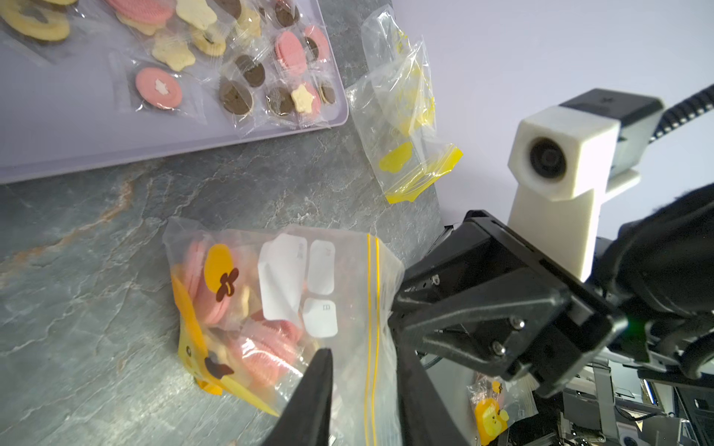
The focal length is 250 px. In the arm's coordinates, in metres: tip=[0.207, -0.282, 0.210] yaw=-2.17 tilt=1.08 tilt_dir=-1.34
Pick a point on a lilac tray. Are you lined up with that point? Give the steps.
Lilac tray: pixel (65, 132)
Going straight down, the gripper lands at: (181, 319)
Error right in the picture ≈ -0.087 m
Error up in the picture ≈ 0.121 m
Picture right, in the arm's axes = (cos(yaw), sin(yaw)) = (cos(-2.17), sin(-2.17)) = (-0.564, -0.826)
Picture up, in the arm's axes = (-sin(yaw), cos(yaw)) = (0.826, -0.564)
Move = error right × picture right + error up × picture up = -0.087 × (-0.564, -0.826) + 0.121 × (0.826, -0.564) = (0.149, 0.004) m
New position = tip + move = (0.207, -0.282) + (0.149, 0.004) = (0.356, -0.278) m
Distance to move = √(0.149² + 0.004²) = 0.149 m
Lined up (within 0.02 m)? 0.149 ≥ 0.02, so no
